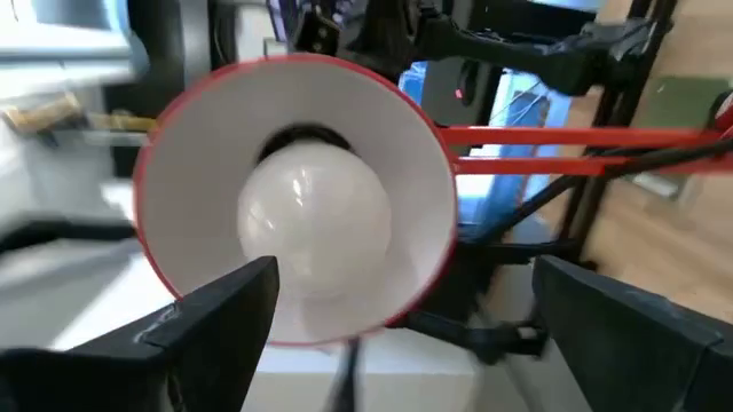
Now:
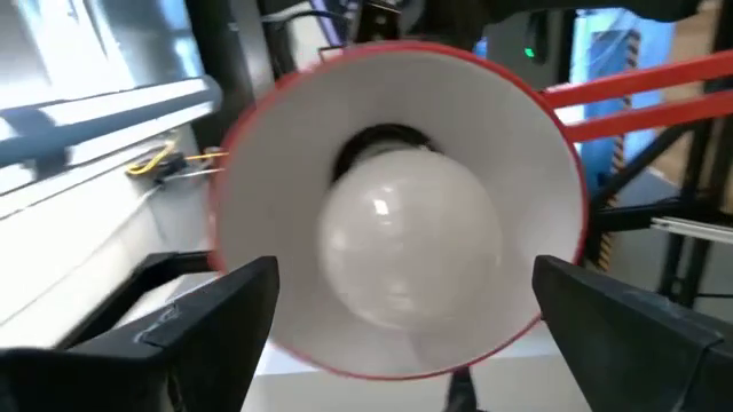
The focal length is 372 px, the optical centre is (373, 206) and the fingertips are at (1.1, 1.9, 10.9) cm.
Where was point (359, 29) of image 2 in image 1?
[300, 35]
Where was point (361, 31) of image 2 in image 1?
[302, 38]
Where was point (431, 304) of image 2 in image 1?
[328, 277]
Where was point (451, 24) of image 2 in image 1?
[385, 51]
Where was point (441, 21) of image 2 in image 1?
[376, 45]
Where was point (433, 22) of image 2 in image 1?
[369, 45]
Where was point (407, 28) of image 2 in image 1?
[344, 44]
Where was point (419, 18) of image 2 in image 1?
[356, 39]
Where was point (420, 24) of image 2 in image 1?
[357, 44]
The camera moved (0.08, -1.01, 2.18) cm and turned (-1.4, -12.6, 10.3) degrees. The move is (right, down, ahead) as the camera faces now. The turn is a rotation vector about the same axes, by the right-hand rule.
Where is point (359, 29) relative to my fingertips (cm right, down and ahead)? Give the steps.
Same point in image 1: (300, 35)
Lens distortion: small
Corrected for the turn = (300, 35) rotated by (1.4, 12.6, -10.3) degrees = (352, 37)
Disparity in y = 37 - 29 = 8 px, too small to triangulate
Depth ≈ 30.3 cm
Right of the camera ≈ -1.2 cm
Down from the camera ≈ -14.6 cm
From the fingertips = (right, down, depth) - fingertips = (-1.2, -14.6, 30.3) - (1.1, 1.9, 10.9) = (-2.3, -16.5, 19.4) cm
Would closing now pinch that exact spot? no
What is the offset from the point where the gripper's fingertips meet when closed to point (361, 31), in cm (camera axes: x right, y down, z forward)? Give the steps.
Same point in image 1: (302, 38)
Lens distortion: small
Corrected for the turn = (302, 38) rotated by (1.4, 12.6, -10.3) degrees = (355, 39)
Disparity in y = 39 - 31 = 8 px, too small to triangulate
Depth ≈ 30.4 cm
Right of the camera = (x - centre x) * depth / focal length = (361 - 373) * 30.4 / 372 = -1.0 cm
Down from the camera = (y - centre y) * depth / focal length = (31 - 206) * 30.4 / 372 = -14.3 cm
From the fingertips = (right, down, depth) - fingertips = (-1.0, -14.3, 30.4) - (1.1, 1.9, 10.9) = (-2.1, -16.2, 19.5) cm
Would closing now pinch that exact spot? no
